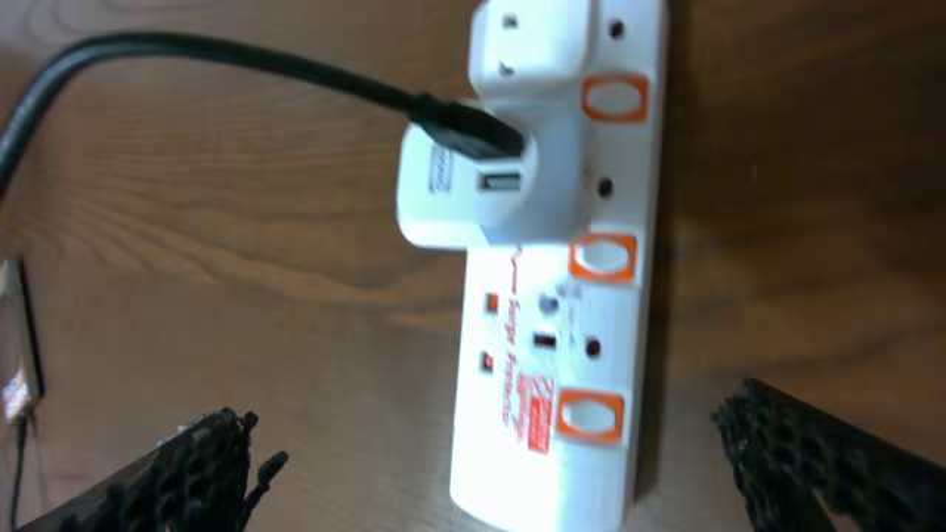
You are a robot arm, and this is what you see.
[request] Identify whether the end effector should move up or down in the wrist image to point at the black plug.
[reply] up
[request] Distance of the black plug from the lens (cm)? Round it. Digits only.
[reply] 12
